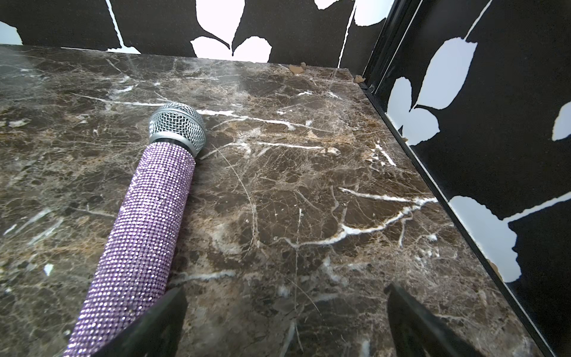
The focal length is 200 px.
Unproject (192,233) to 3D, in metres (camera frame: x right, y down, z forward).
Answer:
(-0.076, 0.039, 0.169)

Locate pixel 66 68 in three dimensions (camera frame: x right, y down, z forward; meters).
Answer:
(-0.302, -0.150, 0.279)

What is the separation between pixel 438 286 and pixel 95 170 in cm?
33.3

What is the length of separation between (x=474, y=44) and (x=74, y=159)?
484 millimetres

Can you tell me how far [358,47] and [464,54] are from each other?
18.0 centimetres

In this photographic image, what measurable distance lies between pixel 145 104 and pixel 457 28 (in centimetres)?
43.7

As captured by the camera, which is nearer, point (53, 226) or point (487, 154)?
point (53, 226)

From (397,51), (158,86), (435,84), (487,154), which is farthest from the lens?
(397,51)

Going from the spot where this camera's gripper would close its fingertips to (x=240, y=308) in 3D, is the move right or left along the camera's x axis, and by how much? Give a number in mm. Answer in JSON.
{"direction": "left", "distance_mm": 31}

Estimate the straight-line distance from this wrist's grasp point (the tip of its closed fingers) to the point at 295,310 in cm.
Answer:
6.7

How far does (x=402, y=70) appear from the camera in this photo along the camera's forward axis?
37.4cm

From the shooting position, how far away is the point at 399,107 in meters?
0.38

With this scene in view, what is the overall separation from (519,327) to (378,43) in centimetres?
42.9

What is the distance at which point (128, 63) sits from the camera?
0.31 metres

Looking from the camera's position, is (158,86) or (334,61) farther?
(334,61)

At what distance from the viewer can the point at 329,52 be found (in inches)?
15.62

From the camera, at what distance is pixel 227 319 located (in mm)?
140

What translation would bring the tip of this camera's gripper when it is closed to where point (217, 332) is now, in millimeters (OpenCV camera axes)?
(-45, 43, 40)

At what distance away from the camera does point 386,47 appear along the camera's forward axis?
386 mm

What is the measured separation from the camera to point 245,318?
0.465ft

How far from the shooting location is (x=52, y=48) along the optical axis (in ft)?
0.99

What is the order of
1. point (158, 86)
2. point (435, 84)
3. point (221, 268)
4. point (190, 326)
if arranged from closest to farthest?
1. point (190, 326)
2. point (221, 268)
3. point (158, 86)
4. point (435, 84)

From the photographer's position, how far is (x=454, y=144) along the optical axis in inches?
11.30

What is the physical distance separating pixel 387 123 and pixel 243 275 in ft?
1.00

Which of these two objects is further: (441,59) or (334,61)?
(334,61)

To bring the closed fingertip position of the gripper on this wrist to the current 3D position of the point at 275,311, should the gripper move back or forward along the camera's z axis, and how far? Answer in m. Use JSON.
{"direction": "forward", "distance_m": 0.052}

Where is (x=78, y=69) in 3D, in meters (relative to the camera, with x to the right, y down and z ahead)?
(-0.288, -0.150, 0.282)
